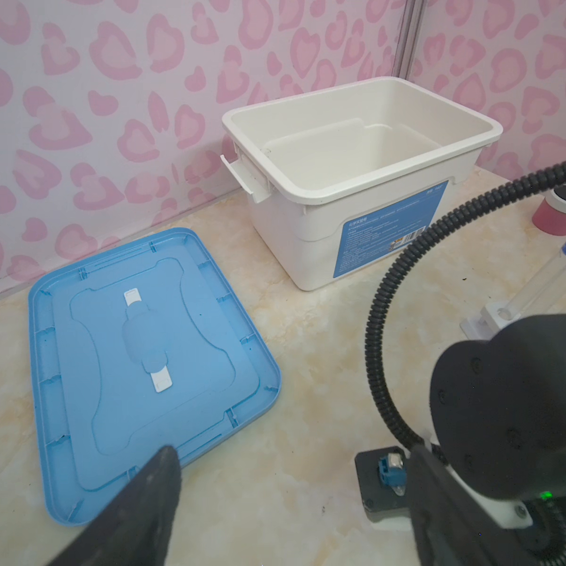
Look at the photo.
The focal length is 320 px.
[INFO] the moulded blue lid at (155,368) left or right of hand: left
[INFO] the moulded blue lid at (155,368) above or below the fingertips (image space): above
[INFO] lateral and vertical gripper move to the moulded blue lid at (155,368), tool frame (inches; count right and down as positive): [-6.2, 6.7]
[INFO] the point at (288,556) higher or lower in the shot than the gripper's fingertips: lower
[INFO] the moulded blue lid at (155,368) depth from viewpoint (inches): 15.0
